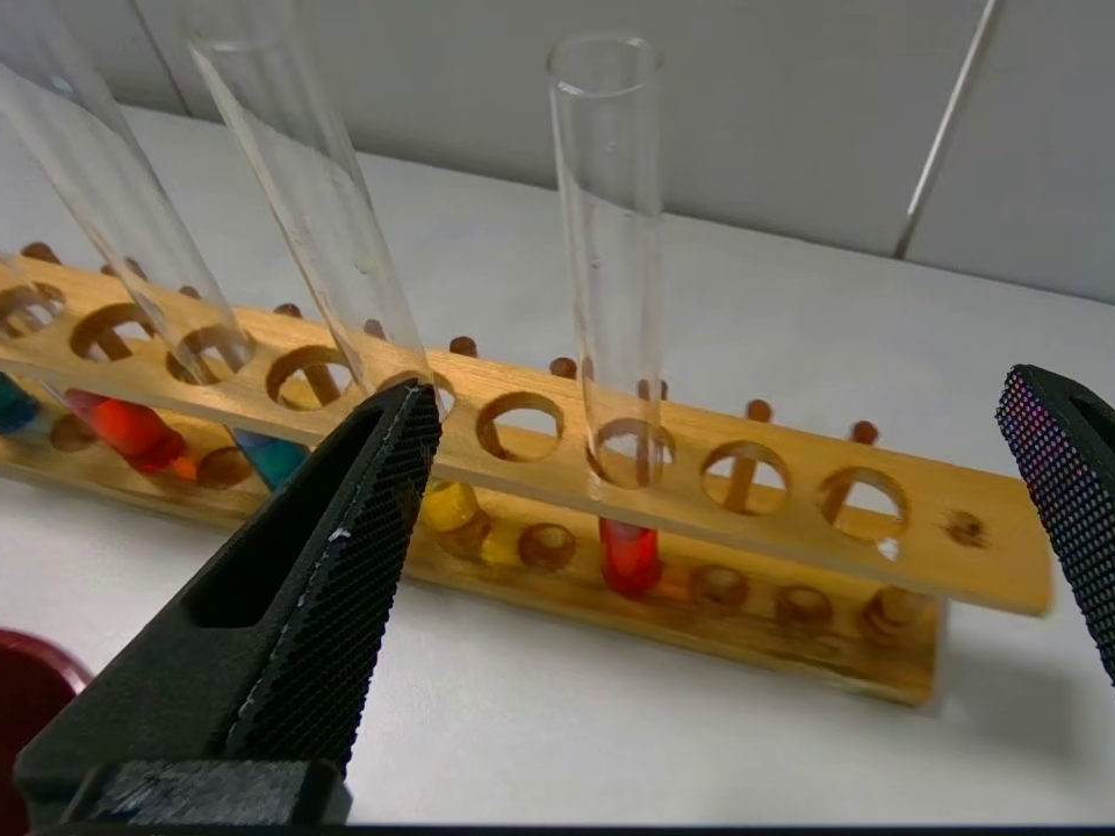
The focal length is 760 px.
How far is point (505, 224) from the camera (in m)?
0.37
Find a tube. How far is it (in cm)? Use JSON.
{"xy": [621, 323], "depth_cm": 14.7}
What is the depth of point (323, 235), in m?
0.14
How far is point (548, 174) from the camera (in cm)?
38.8
